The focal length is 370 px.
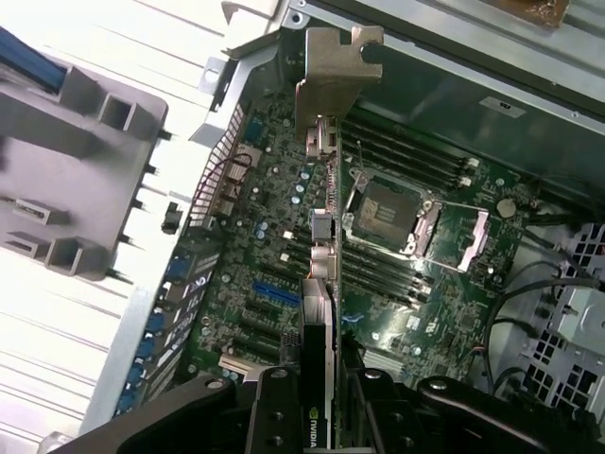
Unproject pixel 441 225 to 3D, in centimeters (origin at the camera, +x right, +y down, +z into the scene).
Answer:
(14.4, -0.6, 38.2)

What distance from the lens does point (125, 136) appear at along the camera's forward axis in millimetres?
392

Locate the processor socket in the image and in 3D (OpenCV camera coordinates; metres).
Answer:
[388, 213], at (0.088, -0.018, 0.380)

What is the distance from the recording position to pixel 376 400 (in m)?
0.091

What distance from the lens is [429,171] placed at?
380 mm

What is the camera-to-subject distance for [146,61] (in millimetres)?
397

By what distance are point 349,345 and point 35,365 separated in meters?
0.417

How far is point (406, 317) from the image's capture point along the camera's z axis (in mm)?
384

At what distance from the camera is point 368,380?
0.103 m

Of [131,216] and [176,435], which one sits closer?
[176,435]

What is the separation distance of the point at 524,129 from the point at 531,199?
0.432ft

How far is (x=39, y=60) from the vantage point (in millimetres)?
323

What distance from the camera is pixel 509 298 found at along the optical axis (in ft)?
1.202

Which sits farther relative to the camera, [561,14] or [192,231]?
[561,14]

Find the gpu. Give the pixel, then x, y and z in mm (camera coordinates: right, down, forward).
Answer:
(322,312), at (8, 30, 136)

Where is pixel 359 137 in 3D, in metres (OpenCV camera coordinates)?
(0.059, -0.095, 0.378)

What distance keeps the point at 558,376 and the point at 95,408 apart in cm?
39.6

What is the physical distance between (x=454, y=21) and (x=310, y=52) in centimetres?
37.3

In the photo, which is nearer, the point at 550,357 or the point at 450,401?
the point at 450,401

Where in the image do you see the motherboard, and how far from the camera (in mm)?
[255, 218], 380 mm
